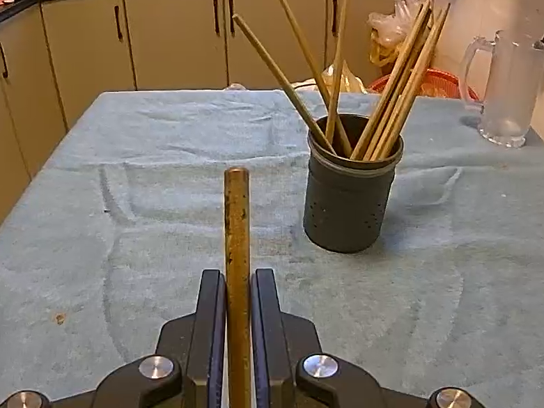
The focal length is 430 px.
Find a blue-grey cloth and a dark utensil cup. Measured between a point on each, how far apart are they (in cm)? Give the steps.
Blue-grey cloth: pixel (494, 284), depth ≈ 33.1 cm
Dark utensil cup: pixel (347, 193), depth ≈ 34.1 cm
Gap across the image ≈ 16.8 cm
Depth gap = 34.1 − 33.1 = 1.0 cm
Distance = √(gap across the image² + depth gap²) = √(16.8² + 1.0²) = 16.8 cm
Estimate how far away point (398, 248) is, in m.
0.379
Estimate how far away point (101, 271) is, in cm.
36.3
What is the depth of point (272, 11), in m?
1.453
